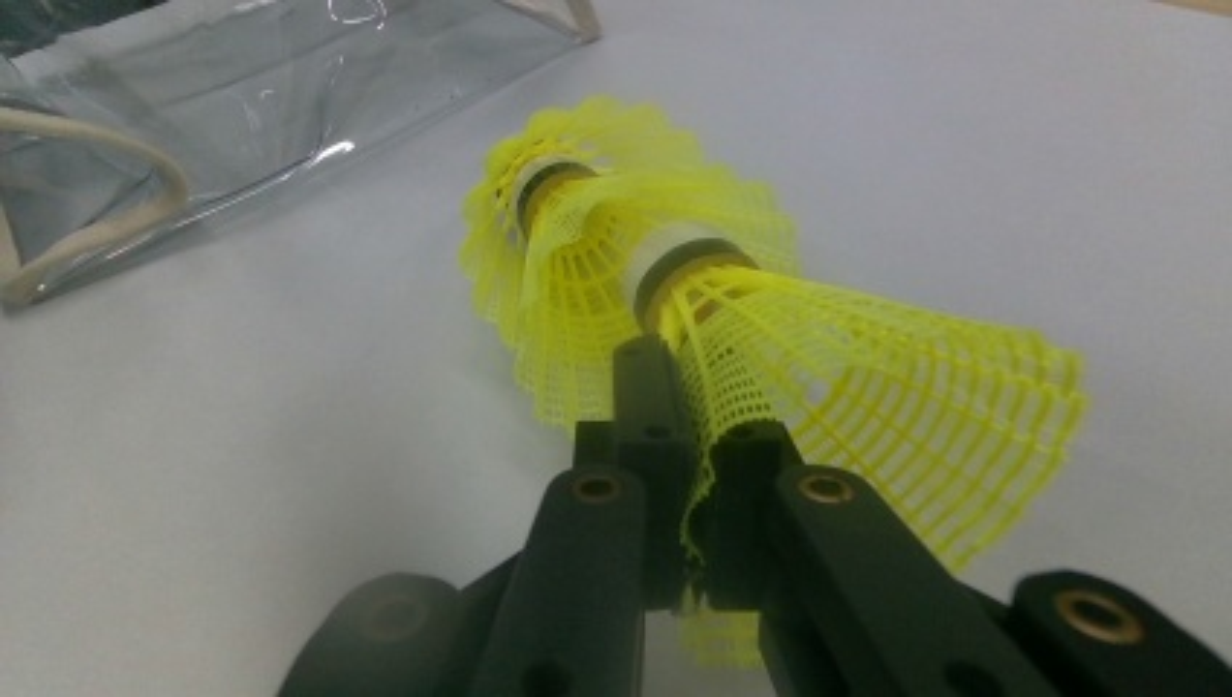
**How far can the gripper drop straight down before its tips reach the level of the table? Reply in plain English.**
The tips are 0.038 m up.

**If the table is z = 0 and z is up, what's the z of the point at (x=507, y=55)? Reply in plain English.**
It's 0.000 m up.

